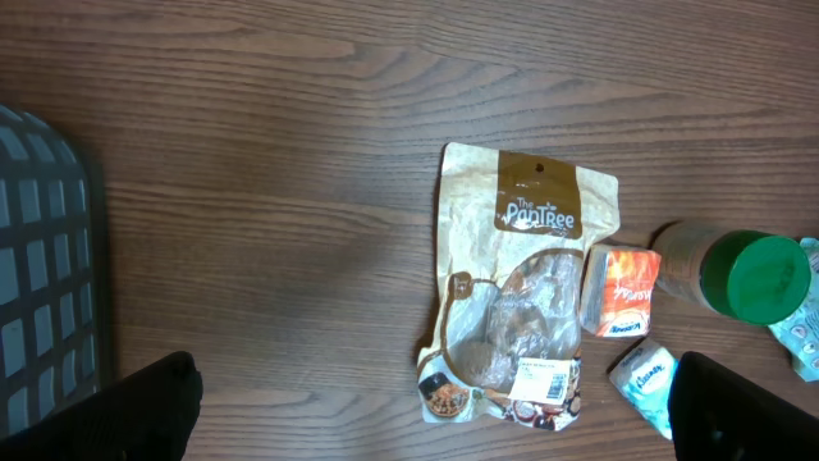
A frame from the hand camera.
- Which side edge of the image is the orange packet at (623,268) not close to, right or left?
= left
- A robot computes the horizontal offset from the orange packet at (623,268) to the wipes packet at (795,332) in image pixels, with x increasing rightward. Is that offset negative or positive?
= positive
